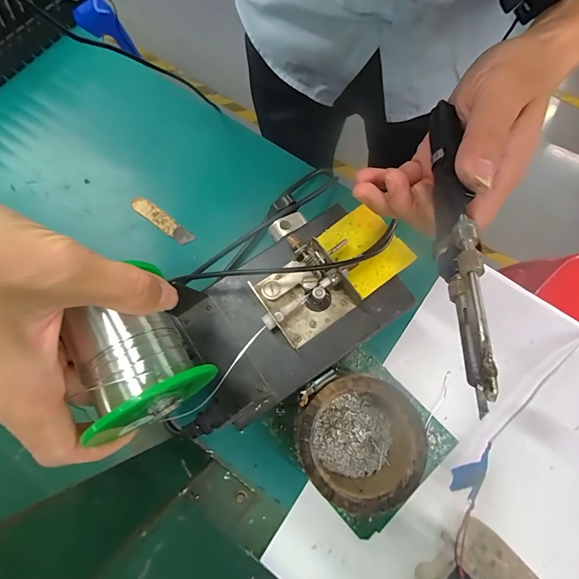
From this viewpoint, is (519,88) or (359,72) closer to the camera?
(519,88)

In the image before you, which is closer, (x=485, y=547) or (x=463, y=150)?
(x=463, y=150)

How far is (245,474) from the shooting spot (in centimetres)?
30.0

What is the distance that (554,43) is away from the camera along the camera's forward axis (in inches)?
7.60

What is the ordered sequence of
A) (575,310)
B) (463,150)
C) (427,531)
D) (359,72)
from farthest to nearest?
(575,310) > (359,72) > (427,531) > (463,150)

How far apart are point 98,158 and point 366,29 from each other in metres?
0.358

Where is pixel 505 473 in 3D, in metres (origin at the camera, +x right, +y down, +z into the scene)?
(0.205, 0.175, 0.309)

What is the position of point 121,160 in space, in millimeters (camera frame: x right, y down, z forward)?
(-198, -151, 383)

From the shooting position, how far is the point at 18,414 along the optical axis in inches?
5.12

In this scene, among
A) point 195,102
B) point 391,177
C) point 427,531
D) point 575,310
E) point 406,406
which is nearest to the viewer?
point 391,177

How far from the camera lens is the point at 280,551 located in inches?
10.94

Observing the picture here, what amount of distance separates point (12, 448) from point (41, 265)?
30.9 cm

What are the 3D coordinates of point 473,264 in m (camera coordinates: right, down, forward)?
(0.080, -0.011, 0.142)

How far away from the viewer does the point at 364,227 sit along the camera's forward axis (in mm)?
277

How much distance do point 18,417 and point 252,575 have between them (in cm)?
26.2

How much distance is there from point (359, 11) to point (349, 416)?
1.468 ft

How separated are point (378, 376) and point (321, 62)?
430 mm

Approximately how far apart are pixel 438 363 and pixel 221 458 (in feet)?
0.753

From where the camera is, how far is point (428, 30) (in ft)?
1.272

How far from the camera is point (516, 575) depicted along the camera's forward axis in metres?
0.256

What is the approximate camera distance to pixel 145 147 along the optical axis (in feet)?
1.261

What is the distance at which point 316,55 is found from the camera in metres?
0.454

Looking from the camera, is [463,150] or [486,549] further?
[486,549]
